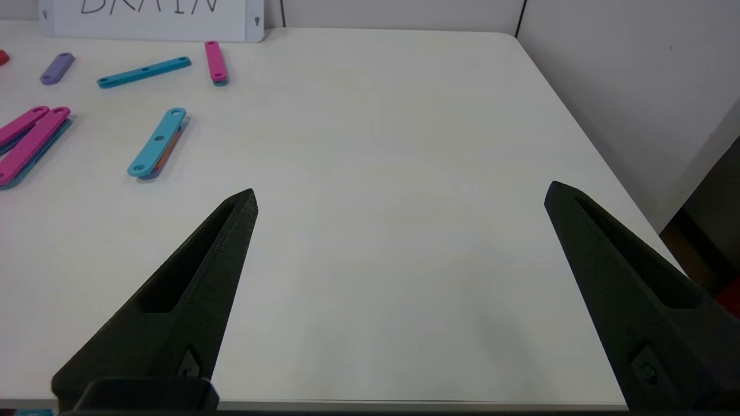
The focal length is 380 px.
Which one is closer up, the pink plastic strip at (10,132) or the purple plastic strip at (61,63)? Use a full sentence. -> Of the pink plastic strip at (10,132) and the purple plastic strip at (61,63), the one in front from the camera's view is the pink plastic strip.
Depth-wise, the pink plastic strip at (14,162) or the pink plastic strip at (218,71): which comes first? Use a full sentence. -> Comparing the pink plastic strip at (14,162) and the pink plastic strip at (218,71), the smaller distance from the camera belongs to the pink plastic strip at (14,162).
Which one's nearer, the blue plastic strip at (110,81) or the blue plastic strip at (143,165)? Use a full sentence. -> Comparing the blue plastic strip at (110,81) and the blue plastic strip at (143,165), the smaller distance from the camera belongs to the blue plastic strip at (143,165).
